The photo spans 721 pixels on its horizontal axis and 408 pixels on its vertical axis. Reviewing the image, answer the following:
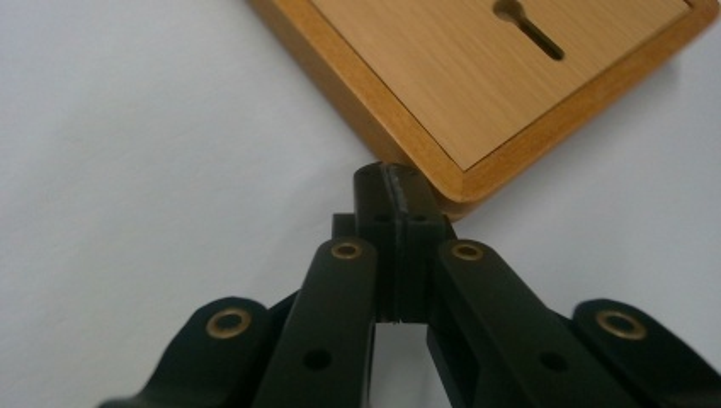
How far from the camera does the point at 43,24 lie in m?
0.132

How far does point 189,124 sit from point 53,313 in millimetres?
66

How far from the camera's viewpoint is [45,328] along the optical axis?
0.097 meters

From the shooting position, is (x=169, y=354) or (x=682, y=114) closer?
(x=169, y=354)

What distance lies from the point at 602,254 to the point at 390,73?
0.086 meters

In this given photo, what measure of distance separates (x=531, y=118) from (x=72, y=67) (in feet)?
0.506

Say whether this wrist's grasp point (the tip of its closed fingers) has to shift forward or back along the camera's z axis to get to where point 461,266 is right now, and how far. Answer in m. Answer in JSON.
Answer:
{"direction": "back", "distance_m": 0.037}

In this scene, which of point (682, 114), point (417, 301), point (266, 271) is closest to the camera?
point (417, 301)

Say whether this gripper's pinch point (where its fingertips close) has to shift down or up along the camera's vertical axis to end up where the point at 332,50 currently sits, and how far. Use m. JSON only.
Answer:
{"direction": "up", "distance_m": 0.045}

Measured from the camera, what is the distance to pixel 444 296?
0.234 feet

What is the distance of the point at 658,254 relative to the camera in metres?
0.115

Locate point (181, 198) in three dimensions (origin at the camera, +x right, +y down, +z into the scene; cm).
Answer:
(-5.5, -0.2, 11.3)

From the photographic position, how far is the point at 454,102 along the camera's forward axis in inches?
4.11

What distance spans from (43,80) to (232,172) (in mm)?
75

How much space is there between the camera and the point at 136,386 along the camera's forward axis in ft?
0.309

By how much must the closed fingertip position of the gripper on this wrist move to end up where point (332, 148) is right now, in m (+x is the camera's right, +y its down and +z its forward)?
(-0.014, -0.014, 0.014)

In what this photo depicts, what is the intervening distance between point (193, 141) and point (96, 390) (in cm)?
7.4

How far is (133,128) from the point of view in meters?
0.120

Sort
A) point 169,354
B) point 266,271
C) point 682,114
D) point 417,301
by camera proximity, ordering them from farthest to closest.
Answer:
point 682,114 > point 266,271 > point 417,301 > point 169,354

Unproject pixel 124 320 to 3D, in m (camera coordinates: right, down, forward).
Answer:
(-0.064, 0.032, 0.099)

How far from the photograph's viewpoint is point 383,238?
80 mm

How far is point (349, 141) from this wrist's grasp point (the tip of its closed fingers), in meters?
0.024

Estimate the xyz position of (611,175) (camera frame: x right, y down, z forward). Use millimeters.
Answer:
(85, -10, 124)

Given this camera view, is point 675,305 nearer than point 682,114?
Yes

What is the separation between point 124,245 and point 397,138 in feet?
0.275

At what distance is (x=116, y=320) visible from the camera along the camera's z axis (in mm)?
99

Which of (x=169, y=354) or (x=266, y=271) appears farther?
(x=266, y=271)
